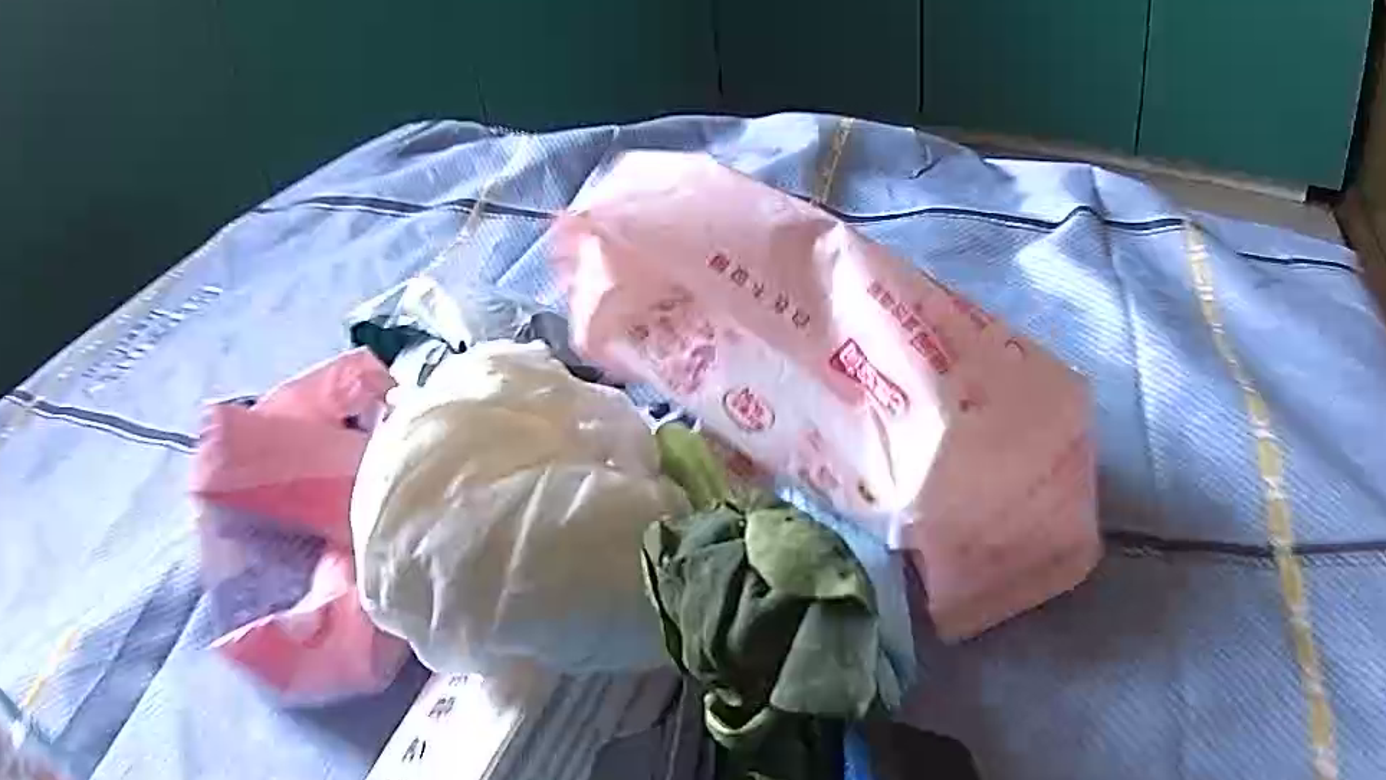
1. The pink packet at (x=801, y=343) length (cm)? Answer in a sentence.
Measured end to end, the pink packet at (x=801, y=343) is approximately 14.6 centimeters.
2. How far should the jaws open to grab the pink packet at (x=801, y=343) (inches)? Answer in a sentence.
A grasp on the pink packet at (x=801, y=343) requires a jaw opening of about 2.0 inches.
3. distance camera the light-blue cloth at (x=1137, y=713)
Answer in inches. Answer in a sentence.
The camera is separated from the light-blue cloth at (x=1137, y=713) by 6.7 inches.
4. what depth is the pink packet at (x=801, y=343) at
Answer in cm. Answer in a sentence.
The depth of the pink packet at (x=801, y=343) is 18.2 centimeters.
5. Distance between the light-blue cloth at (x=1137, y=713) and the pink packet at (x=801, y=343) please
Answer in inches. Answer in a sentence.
The segment joining the light-blue cloth at (x=1137, y=713) and the pink packet at (x=801, y=343) has a length of 4.2 inches.
